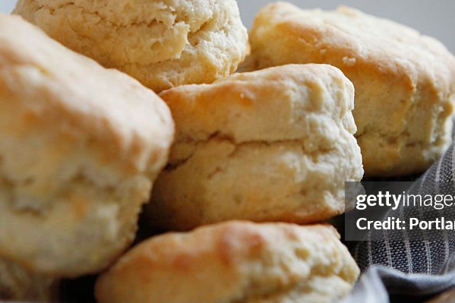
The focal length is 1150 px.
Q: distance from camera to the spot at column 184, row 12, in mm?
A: 326 mm
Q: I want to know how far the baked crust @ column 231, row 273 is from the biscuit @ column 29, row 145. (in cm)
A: 5.5 cm
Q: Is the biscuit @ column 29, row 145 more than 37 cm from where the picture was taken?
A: nope
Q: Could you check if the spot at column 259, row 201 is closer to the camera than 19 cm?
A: nope
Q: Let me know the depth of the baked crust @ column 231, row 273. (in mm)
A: 267 mm
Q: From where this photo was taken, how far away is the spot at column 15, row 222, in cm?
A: 26.6 cm
